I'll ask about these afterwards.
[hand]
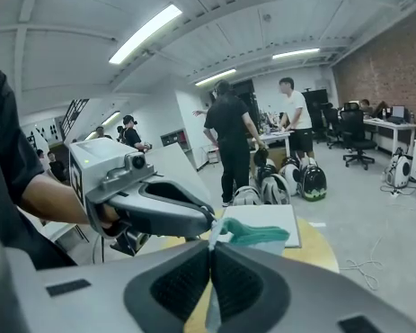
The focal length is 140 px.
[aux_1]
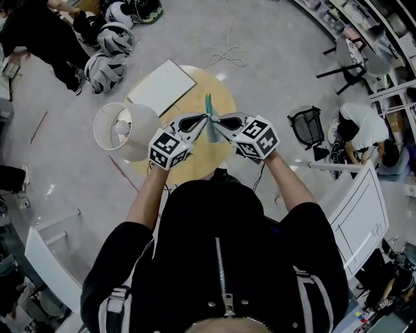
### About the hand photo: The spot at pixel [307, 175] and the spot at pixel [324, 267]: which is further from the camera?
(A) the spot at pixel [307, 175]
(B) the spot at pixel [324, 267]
(A) the spot at pixel [307, 175]

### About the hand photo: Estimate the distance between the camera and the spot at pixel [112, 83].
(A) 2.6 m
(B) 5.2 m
(A) 2.6 m

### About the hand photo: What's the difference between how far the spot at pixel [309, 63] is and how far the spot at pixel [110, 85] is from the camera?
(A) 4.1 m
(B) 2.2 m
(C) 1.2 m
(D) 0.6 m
(D) 0.6 m

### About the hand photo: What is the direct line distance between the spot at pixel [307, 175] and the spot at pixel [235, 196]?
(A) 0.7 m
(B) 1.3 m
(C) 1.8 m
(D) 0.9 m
(D) 0.9 m

